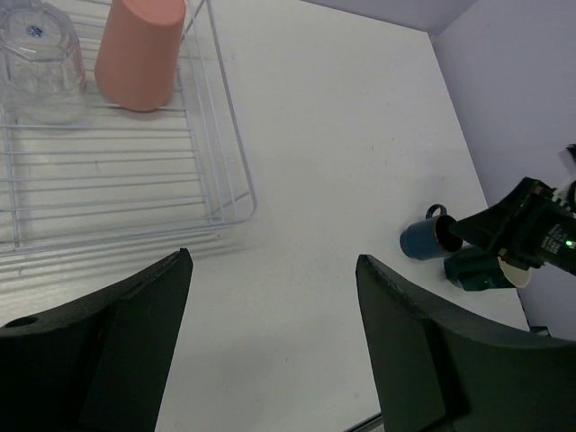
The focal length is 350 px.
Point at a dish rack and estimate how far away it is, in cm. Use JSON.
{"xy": [117, 175], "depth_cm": 40.9}
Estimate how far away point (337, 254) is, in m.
0.527
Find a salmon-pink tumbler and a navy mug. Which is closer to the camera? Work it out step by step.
Salmon-pink tumbler: at (135, 69), depth: about 36.1 cm
Navy mug: at (428, 238), depth: about 53.5 cm
Depths: 36.1 < 53.5
Closer: salmon-pink tumbler
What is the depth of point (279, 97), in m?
0.557
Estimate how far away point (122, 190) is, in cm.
40.8
